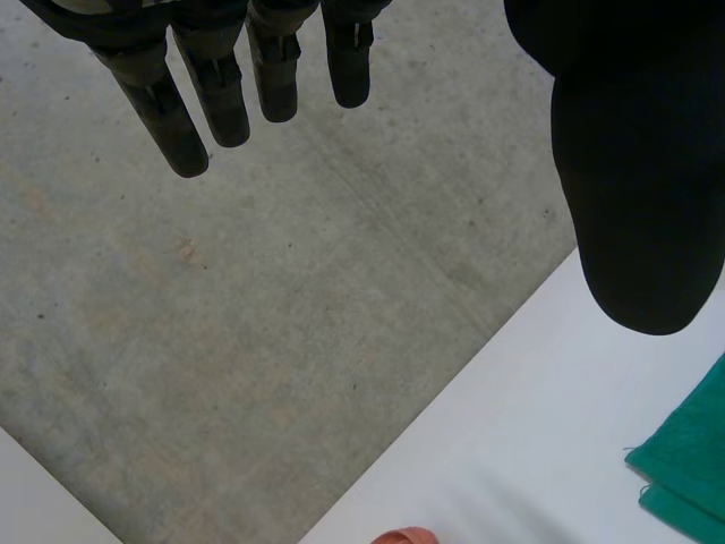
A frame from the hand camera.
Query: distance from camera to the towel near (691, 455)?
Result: Its depth is about 29.5 cm.
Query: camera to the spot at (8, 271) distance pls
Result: I'd say 58.3 cm.
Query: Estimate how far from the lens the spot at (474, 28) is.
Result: The spot at (474, 28) sits about 72.9 cm away.
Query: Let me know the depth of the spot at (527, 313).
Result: That's 67.4 cm.
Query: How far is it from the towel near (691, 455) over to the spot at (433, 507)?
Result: Around 24.9 cm, point to point.
